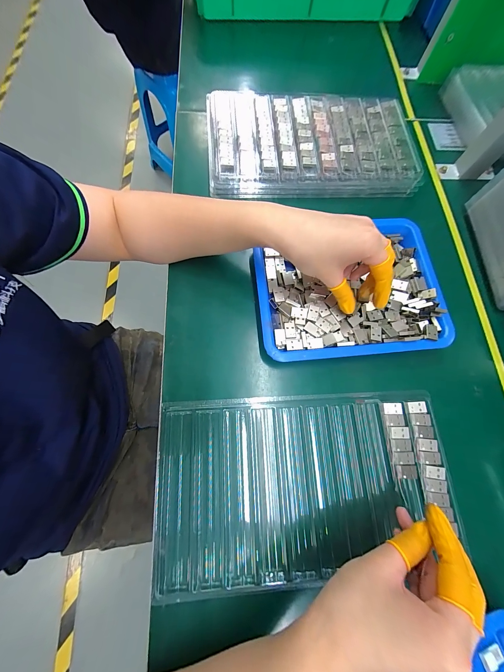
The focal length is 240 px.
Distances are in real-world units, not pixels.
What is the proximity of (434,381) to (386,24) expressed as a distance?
28.32 inches

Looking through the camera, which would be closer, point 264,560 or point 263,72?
point 264,560

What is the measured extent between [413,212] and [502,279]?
0.481 ft

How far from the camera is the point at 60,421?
272 millimetres

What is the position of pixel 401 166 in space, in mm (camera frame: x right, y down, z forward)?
(209, -237, 341)

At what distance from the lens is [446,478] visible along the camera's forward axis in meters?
0.243

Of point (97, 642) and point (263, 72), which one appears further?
point (97, 642)

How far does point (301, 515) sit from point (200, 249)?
0.296 meters

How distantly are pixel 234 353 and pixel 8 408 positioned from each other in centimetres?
21.0

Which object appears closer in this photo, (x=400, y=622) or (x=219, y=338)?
(x=400, y=622)

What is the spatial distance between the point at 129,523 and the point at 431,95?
35.86 inches

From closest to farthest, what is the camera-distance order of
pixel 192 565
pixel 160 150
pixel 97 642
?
1. pixel 192 565
2. pixel 97 642
3. pixel 160 150

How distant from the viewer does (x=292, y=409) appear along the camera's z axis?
0.856ft

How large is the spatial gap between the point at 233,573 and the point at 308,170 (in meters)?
0.463

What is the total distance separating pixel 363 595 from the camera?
0.546ft

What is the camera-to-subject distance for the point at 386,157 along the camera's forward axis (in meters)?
0.343

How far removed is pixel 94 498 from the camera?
1.168 feet

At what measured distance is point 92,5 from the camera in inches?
28.66

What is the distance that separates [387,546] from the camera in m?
0.188

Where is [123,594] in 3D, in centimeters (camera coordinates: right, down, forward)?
(-44.4, 89.4, 84.3)

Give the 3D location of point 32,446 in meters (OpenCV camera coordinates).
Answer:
(-0.210, 0.106, 0.234)

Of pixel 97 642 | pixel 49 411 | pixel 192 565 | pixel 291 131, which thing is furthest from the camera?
pixel 97 642

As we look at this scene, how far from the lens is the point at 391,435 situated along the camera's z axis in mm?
257
